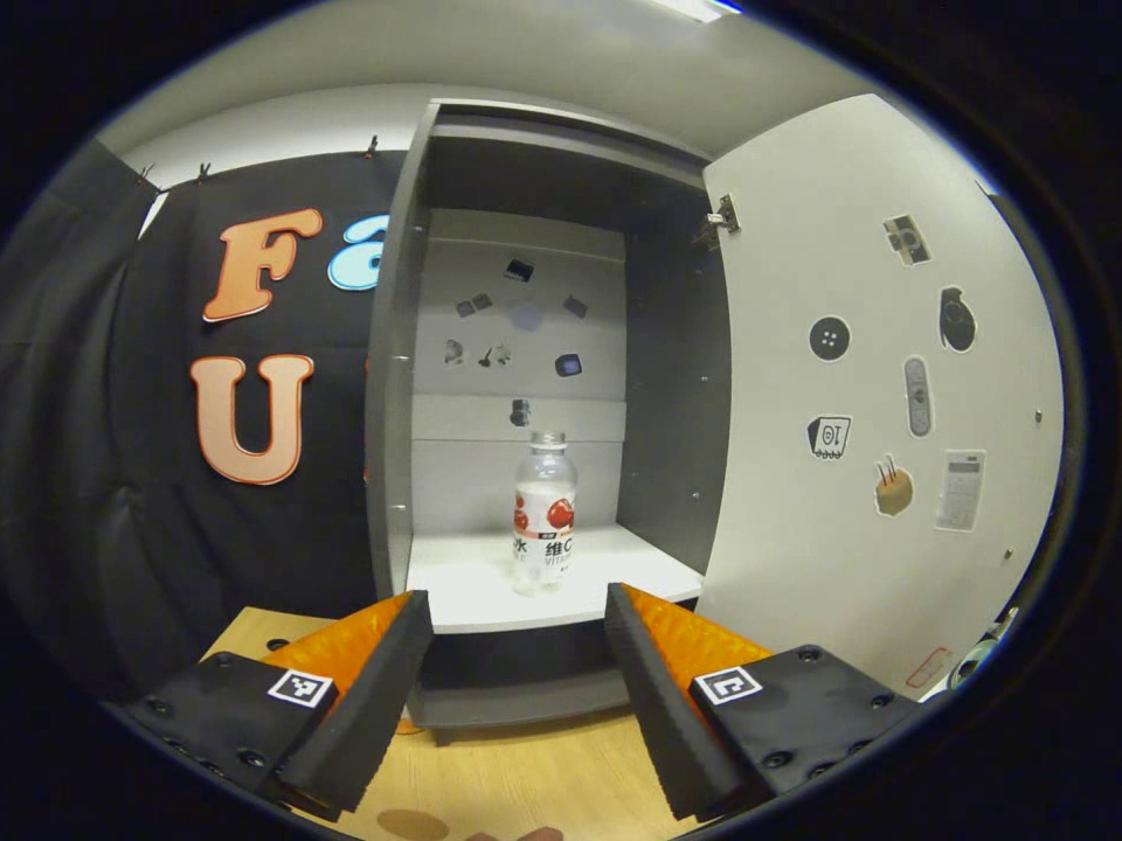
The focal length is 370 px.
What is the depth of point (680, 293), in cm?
48.3
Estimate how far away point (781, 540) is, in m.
0.283
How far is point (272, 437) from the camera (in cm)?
68.7
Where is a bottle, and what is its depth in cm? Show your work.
Position in the image: (546, 468)
Edges: (514, 512), (574, 515)
Size in pixels = √((574 - 514)² + (515 - 512)²) = 60 px
Physical size ≈ 6.2 cm
Distance from the camera = focal length × physical size / size in pixels = 370 × 6.2 / 60 = 38.2 cm
